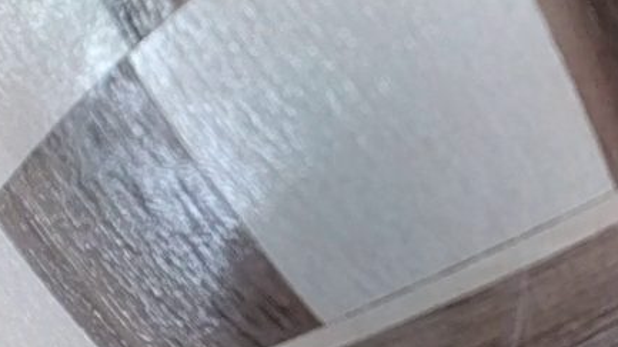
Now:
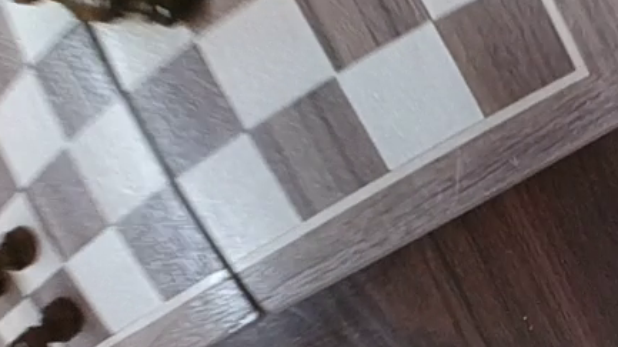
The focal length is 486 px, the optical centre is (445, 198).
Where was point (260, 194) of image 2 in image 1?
[56, 337]
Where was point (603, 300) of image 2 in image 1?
out of view
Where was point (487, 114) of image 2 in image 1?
out of view
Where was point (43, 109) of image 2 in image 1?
out of view
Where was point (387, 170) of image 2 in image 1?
[314, 324]
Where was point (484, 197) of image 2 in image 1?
out of view
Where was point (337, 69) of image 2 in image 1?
[131, 35]
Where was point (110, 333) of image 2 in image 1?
out of view
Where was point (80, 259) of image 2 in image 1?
out of view
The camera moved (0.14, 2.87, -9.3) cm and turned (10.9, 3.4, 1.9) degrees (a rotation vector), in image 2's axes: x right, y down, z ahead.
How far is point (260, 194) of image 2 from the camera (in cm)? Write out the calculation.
Same point in image 1: (56, 337)
Lens distortion: too large to triangulate
Depth by eye ~ 13.2 cm
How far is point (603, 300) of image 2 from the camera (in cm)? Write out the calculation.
Same point in image 1: out of view, so can't triangulate
Depth by eye ~ 18.0 cm
